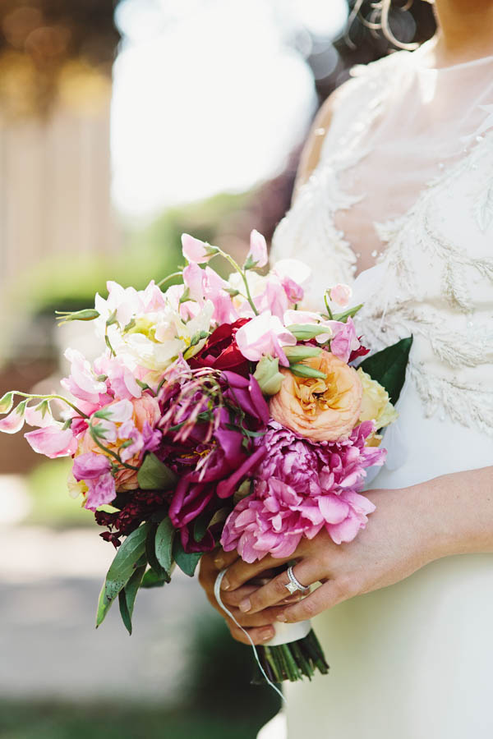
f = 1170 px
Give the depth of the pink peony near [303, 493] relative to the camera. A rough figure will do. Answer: 83 cm
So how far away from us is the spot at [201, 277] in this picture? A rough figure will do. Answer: 88 cm
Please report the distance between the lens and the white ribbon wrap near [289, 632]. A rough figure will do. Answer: 96 cm
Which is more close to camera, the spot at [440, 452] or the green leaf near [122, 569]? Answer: the green leaf near [122, 569]
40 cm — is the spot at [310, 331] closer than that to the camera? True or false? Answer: false
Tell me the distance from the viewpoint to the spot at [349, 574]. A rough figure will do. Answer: 88 cm
